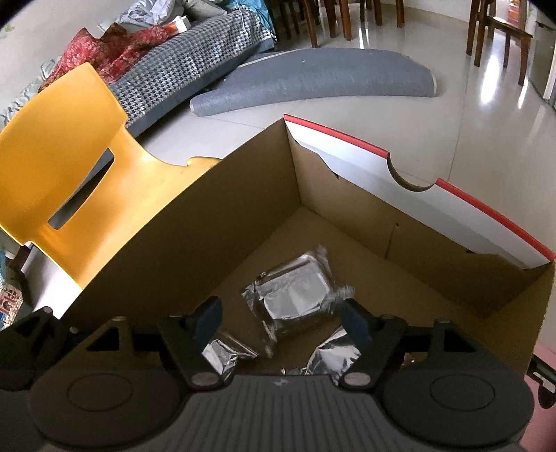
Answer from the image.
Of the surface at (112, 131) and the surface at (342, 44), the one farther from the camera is the surface at (342, 44).
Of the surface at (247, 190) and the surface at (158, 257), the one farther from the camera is the surface at (247, 190).
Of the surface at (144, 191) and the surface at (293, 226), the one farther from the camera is the surface at (144, 191).
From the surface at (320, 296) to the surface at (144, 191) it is 34.8 cm.
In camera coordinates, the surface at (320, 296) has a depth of 20.4 cm.
